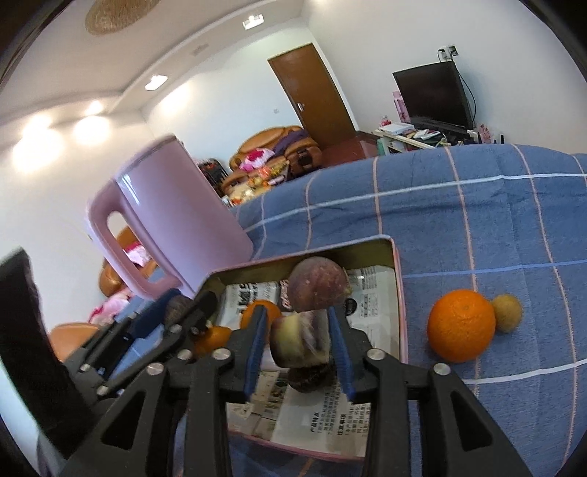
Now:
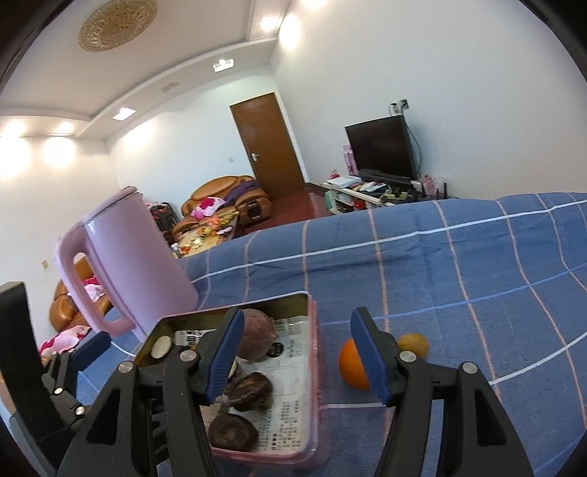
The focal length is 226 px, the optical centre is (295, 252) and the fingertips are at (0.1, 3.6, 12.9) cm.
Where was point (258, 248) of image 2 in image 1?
[320, 188]
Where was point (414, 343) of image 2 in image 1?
[509, 307]
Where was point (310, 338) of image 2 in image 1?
[393, 292]
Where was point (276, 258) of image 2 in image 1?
[343, 198]
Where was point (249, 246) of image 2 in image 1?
[310, 185]
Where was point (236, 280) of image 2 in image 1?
[296, 226]
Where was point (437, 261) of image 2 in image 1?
[523, 212]
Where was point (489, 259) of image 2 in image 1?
[569, 220]
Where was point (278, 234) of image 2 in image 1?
[343, 172]
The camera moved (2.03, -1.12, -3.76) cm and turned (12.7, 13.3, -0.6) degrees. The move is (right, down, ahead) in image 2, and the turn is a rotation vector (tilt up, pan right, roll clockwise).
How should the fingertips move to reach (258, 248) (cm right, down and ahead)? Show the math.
Match in image 1: (320, 188)
Lens distortion: too large to triangulate
Depth by eye ~ 31.9 cm
Right of the camera = (x - centre x) * depth / focal length = (258 - 295) * 31.9 / 226 = -5.2 cm
Down from the camera = (y - centre y) * depth / focal length = (248 - 252) * 31.9 / 226 = -0.6 cm
Offset = (right, down, depth) - fingertips = (-5.2, -0.6, 31.9) - (0.1, 3.6, 12.9) = (-5.3, -4.2, 19.0) cm
Between the fingers? no
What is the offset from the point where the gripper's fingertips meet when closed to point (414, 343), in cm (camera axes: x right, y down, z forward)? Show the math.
Match in image 1: (509, 307)
Lens distortion: too large to triangulate
Depth by eye ~ 14.6 cm
Right of the camera ~ 9.1 cm
Down from the camera ~ 7.0 cm
Offset = (right, down, depth) - fingertips = (9.1, 7.0, 14.6) - (0.1, 3.6, 12.9) = (9.0, 3.4, 1.7) cm
Between the fingers? no
